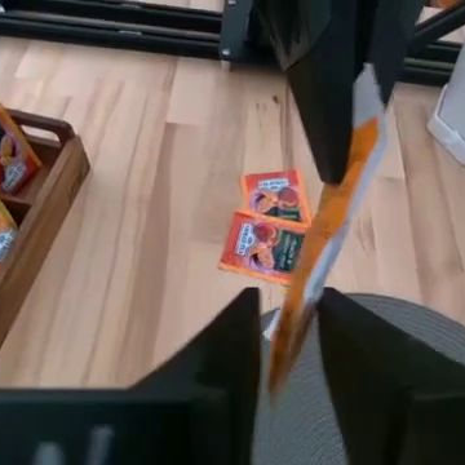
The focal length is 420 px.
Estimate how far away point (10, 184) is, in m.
0.388
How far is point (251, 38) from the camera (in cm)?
52.4
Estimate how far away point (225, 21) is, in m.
0.539
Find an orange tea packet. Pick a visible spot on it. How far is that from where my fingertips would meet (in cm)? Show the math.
Where the fingertips would meet: at (291, 309), depth ≈ 11.0 cm
Orange tea packet: at (273, 189), depth ≈ 44.4 cm
Ahead = object depth - fingertip depth = 44.4 - 11.0 = 33.4 cm
Right of the fingertips ≈ 1.2 cm
Down from the fingertips ≈ -6.9 cm
Distance = √(ahead² + right² + down²) = √(33.4² + 1.2² + (-6.9)²) = 34.1 cm
